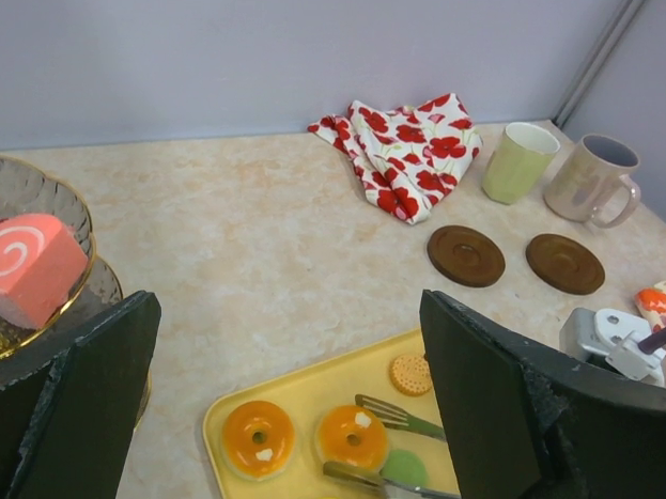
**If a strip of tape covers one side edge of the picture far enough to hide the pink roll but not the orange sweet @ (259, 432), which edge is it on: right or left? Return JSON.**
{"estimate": "left"}

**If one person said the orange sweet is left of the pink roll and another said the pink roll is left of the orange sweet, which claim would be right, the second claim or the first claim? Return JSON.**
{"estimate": "the second claim"}

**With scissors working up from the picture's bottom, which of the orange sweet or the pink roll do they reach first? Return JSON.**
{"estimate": "the orange sweet"}

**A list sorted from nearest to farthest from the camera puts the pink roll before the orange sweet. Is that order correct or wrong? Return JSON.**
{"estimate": "correct"}

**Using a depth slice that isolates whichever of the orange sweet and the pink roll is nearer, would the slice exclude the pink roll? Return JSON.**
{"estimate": "no"}

